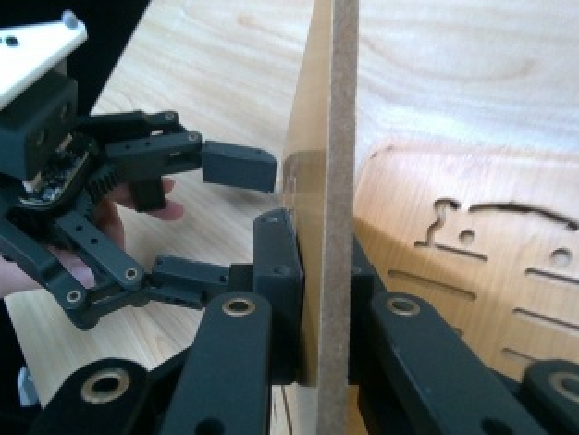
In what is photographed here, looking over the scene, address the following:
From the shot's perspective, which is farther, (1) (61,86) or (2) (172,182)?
(2) (172,182)

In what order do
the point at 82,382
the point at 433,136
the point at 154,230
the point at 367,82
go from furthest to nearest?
the point at 154,230 → the point at 367,82 → the point at 433,136 → the point at 82,382

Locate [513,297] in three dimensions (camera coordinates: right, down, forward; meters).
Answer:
(0.080, 0.028, 0.148)

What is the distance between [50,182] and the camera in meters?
0.17

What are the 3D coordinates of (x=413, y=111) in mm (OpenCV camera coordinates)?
(61, -52, 202)

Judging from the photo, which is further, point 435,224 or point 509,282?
point 435,224

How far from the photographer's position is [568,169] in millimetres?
151

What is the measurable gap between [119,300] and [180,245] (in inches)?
4.78

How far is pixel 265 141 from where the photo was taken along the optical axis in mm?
255

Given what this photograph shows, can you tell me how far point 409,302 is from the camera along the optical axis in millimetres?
76

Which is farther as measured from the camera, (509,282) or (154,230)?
(154,230)

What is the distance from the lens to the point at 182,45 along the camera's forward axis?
1.156 feet

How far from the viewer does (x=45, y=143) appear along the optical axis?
0.509ft

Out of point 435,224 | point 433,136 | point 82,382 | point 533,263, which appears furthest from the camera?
point 433,136

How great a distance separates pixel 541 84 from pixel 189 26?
11.38 inches

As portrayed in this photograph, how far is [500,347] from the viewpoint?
0.15 metres

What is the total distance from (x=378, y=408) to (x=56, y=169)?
6.60 inches

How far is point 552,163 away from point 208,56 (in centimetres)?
25.9

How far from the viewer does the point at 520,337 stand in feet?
0.47

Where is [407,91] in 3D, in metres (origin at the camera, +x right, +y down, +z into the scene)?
(0.059, -0.064, 0.207)

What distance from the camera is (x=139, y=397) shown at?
0.05 meters

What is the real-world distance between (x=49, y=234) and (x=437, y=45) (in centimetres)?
20.6

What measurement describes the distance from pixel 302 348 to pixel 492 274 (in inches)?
4.18
